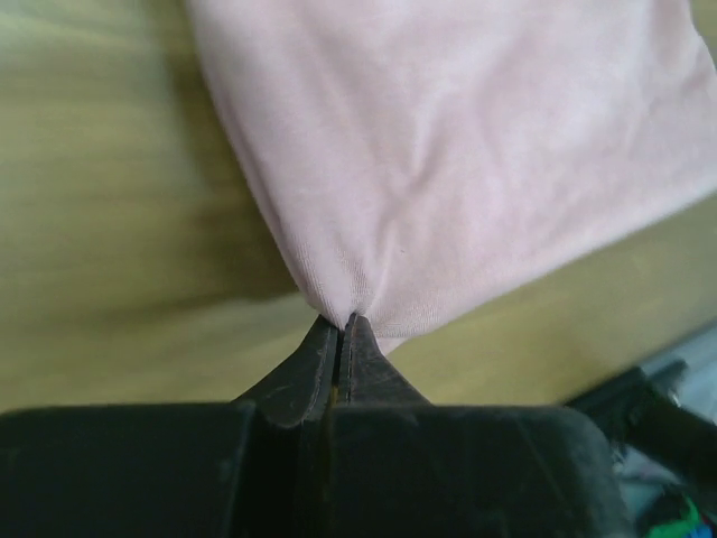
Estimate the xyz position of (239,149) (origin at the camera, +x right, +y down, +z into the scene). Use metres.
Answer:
(-0.041, -0.042, 0.146)

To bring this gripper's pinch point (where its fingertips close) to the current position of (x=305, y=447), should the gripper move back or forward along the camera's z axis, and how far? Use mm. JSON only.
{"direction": "back", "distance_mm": 99}

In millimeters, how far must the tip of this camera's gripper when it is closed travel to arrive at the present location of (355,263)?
21

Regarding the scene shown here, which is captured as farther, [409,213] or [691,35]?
[691,35]

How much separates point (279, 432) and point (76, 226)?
0.411 feet

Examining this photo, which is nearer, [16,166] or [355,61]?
[16,166]

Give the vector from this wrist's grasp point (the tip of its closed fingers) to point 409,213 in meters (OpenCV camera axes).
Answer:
(0.025, -0.041, 0.029)

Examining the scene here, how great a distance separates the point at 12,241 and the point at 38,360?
0.131 feet

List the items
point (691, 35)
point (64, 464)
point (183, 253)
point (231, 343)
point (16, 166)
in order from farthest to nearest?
point (691, 35) → point (231, 343) → point (183, 253) → point (16, 166) → point (64, 464)

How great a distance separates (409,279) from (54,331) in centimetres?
12.1

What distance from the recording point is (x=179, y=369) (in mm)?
169

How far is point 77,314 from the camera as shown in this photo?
0.467 ft

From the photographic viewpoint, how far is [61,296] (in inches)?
5.43

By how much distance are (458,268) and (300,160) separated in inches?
3.09

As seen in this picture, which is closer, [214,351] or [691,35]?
[214,351]

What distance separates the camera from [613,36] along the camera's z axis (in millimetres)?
237

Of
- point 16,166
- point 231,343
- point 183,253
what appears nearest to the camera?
point 16,166

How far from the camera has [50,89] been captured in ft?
0.393

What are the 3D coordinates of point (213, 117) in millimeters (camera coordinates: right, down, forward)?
(-49, -53, 145)

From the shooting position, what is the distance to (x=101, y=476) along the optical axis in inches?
1.23

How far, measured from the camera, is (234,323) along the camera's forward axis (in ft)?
0.576

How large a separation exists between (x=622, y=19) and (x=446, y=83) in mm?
135

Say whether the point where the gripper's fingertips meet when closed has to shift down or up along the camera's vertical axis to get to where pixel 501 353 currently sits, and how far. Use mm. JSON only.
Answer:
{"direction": "down", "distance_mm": 37}

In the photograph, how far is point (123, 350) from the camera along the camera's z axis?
155mm

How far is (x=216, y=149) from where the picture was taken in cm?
15.0

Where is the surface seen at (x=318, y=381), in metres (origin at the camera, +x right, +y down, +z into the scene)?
(-0.009, 0.021, 0.088)

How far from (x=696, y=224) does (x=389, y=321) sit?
0.406 metres
